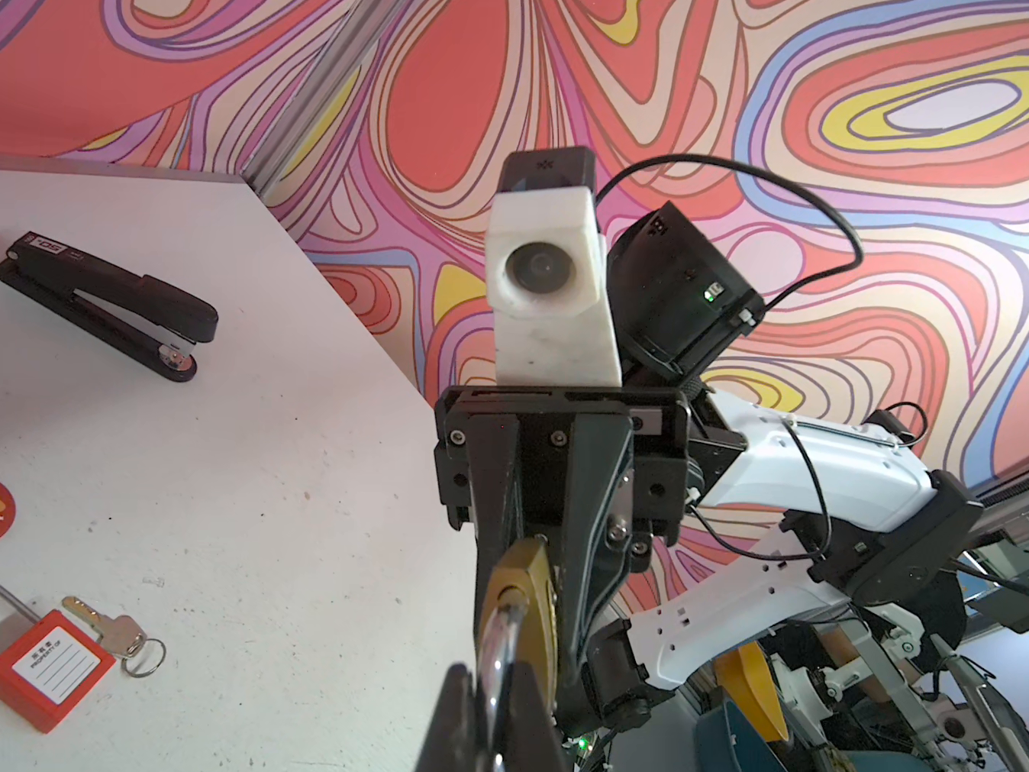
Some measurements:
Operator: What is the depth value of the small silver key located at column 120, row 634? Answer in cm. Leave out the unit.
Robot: 32.9
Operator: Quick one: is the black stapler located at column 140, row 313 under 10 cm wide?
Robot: Yes.
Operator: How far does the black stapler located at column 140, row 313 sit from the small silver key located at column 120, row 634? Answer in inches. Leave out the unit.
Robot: 9.5
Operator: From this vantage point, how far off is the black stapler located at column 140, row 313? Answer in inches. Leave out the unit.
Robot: 17.0
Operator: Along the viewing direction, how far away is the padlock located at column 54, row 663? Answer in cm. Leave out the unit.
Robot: 28.2
